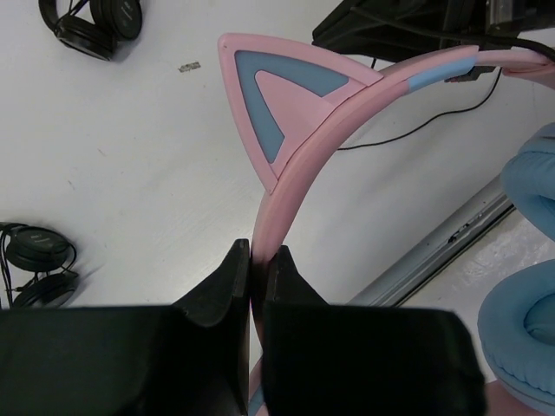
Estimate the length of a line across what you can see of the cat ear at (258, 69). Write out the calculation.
True size ≈ 4.2 cm
Edge pixels: (223, 35), (317, 126)
Apparent size = √((317 − 223)² + (126 − 35)²) = 131 px
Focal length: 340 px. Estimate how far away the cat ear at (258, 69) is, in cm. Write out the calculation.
Distance = focal length × true size ÷ apparent size = 340 × 4.2 ÷ 131 = 10.9 cm
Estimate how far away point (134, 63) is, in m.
0.485
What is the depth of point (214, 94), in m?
0.471
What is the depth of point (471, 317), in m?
0.418
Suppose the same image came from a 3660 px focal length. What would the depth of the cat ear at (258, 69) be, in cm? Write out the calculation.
Distance = focal length × true size ÷ apparent size = 3660 × 4.2 ÷ 131 = 117.3 cm
